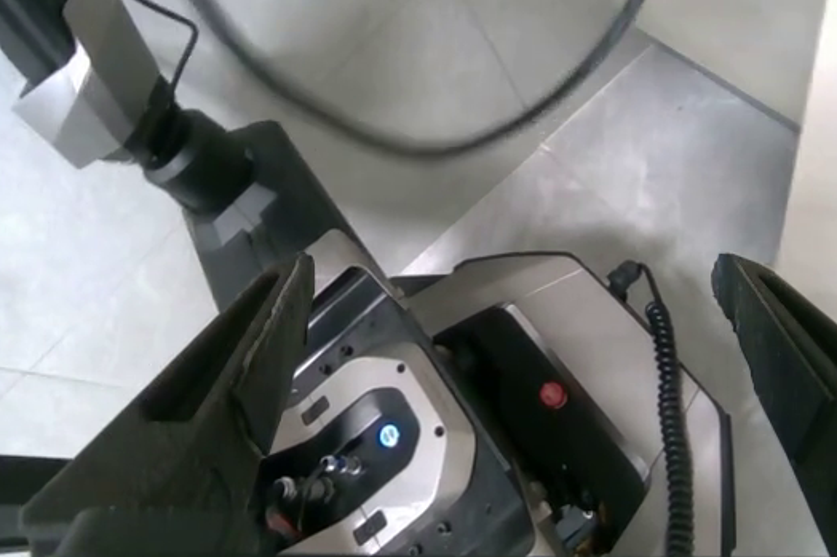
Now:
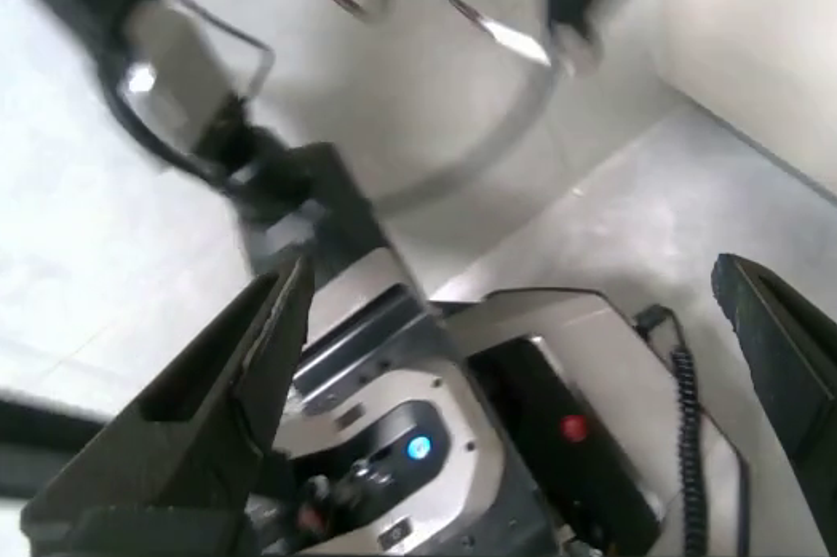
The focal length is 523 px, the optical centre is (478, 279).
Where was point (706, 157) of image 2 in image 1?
[676, 100]
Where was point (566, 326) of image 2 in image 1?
[539, 291]
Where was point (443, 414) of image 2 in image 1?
[409, 400]
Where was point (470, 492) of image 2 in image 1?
[442, 478]
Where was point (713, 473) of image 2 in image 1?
[694, 428]
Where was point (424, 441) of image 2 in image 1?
[392, 429]
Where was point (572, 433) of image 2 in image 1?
[552, 400]
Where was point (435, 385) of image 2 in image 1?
[398, 370]
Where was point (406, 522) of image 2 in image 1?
[380, 515]
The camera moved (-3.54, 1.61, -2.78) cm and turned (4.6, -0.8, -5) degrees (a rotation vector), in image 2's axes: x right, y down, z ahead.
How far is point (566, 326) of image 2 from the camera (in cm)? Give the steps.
Same point in image 1: (539, 291)
Lens distortion: small
With the camera's turn undone = (539, 291) rotated by (-4.6, 0.8, 5) degrees = (544, 339)
Parallax in x = 544 - 566 = -22 px
Pixels from centre = 544 - 478 = 66 px
Depth = (focal length * move right - pixels from centre * move ahead) / parallax = (523 * (-3.54) - 66 * (-2.78)) / (-22) = (-1851.42 - (-183.48)) / (-22) = -1667.94 / (-22) = 75.8 cm
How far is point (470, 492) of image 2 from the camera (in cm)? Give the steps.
Same point in image 1: (442, 478)
Lens distortion: small
With the camera's turn undone = (442, 478) rotated by (-4.6, 0.8, 5) degrees = (429, 524)
Parallax in x = 429 - 470 = -41 px
Pixels from centre = 429 - 478 = -49 px
Depth = (focal length * move right - pixels from centre * move ahead) / parallax = (523 * (-3.54) - (-49) * (-2.78)) / (-41) = (-1851.42 - 136.22) / (-41) = -1987.64 / (-41) = 48.5 cm
